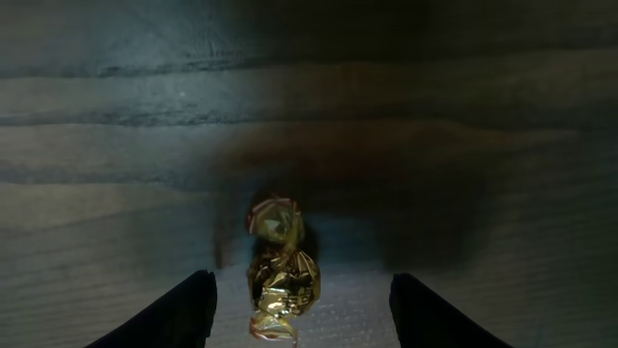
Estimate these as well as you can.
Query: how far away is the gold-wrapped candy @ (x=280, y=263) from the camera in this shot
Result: 92 millimetres.
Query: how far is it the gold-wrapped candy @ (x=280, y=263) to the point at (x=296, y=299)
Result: 12 millimetres.
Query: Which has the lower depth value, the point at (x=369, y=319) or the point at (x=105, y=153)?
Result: The point at (x=105, y=153).
